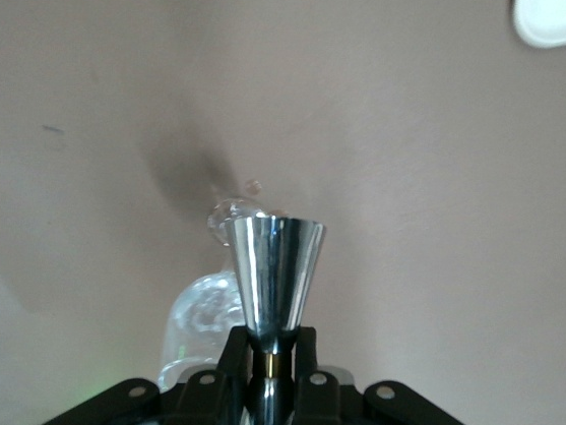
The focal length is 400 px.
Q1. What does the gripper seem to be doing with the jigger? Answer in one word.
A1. Holding

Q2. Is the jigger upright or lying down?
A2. The jigger is upright.

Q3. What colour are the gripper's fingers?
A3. The gripper's fingers are black.

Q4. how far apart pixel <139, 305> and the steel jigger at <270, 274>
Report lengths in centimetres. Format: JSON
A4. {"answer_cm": 42.9}

